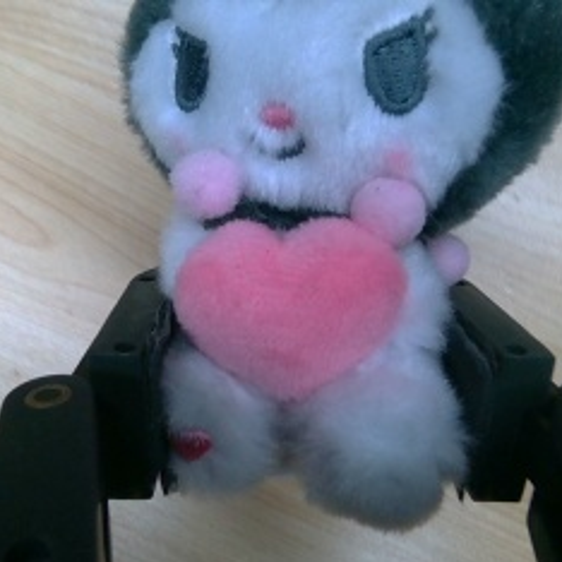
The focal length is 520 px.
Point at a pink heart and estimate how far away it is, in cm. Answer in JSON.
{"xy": [287, 303], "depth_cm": 6.1}
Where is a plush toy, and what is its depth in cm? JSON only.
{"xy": [342, 118], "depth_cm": 6.1}
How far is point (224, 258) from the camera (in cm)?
6.3
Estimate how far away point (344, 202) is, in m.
0.065
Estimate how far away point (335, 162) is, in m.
0.063
